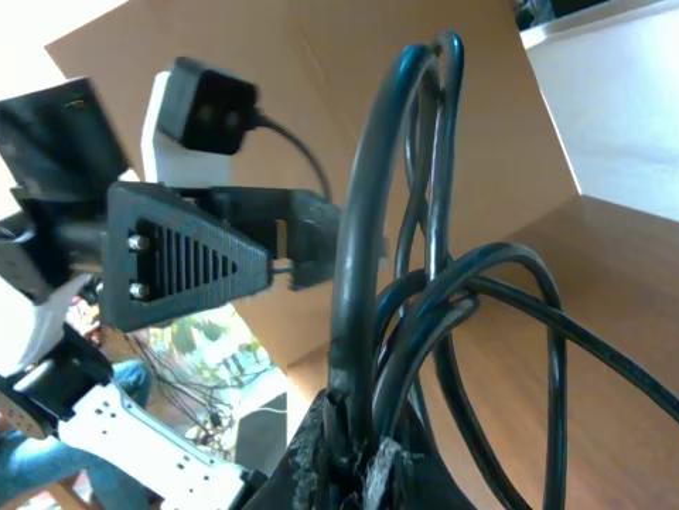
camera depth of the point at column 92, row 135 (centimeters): 28
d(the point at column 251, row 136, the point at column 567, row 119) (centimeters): 66
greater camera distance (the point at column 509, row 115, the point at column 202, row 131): point at column 509, row 115
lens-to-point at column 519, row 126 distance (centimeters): 99
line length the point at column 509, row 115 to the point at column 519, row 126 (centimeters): 4
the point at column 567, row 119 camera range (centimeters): 94
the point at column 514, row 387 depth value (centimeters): 66
